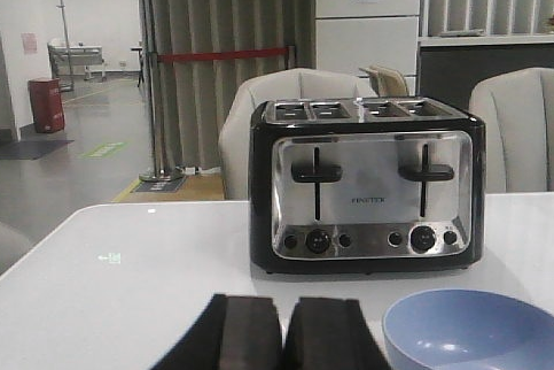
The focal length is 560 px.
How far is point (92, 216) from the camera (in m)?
0.85
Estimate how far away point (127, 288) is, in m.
0.61
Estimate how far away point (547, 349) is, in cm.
41.2
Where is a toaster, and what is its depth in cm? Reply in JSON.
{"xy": [368, 185], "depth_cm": 58.9}
